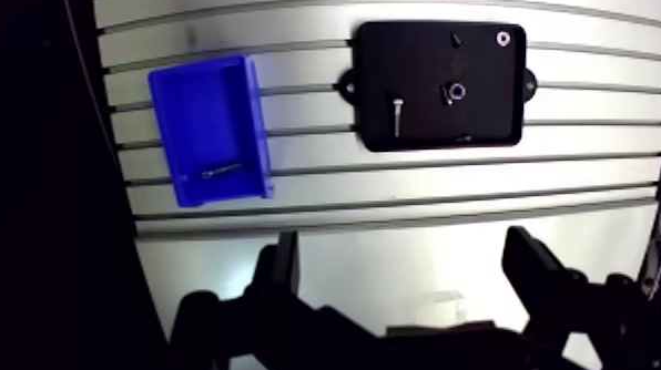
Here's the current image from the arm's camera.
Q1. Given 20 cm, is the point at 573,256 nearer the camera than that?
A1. no

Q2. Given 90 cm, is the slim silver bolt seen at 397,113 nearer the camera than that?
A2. yes

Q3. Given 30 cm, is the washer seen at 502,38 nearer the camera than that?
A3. no

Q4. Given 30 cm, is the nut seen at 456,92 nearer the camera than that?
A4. no

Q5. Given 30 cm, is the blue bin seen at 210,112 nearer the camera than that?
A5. no

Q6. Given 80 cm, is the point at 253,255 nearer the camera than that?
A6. yes

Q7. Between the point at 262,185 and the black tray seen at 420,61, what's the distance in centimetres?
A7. 22.6

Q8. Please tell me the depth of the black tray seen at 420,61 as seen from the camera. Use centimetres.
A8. 46.5

